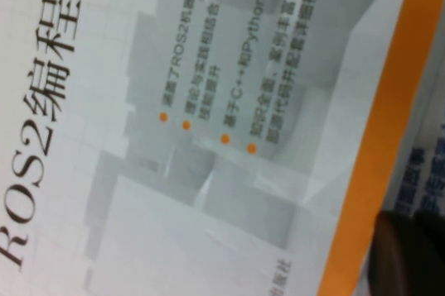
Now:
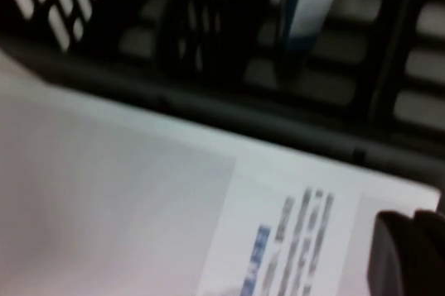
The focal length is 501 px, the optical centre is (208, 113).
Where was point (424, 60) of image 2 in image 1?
out of view
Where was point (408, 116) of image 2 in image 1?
out of view
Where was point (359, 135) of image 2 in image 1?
out of view
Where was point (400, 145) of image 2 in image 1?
out of view
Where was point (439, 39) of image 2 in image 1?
out of view
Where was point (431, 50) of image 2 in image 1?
out of view
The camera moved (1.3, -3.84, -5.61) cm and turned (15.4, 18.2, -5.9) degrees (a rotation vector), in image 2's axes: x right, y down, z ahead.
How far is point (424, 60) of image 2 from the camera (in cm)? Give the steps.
Same point in image 1: out of view, so can't triangulate
Depth ≈ 25.7 cm
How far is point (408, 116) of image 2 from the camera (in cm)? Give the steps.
Same point in image 1: out of view, so can't triangulate
Depth ≈ 25.1 cm
